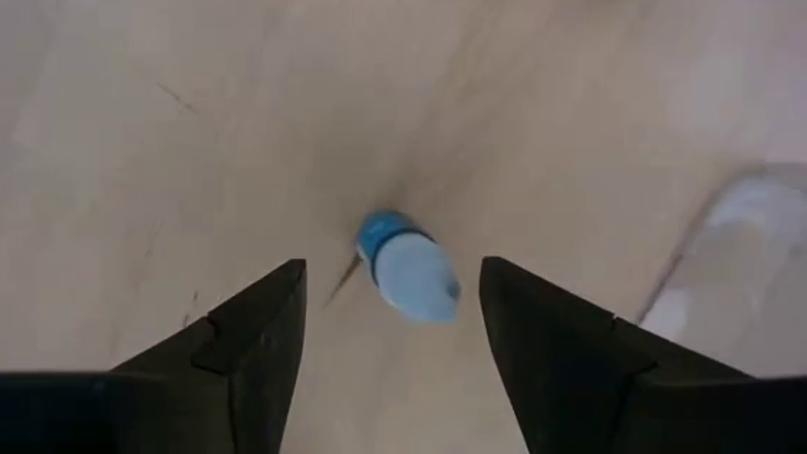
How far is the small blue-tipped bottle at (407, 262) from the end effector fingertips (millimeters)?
8

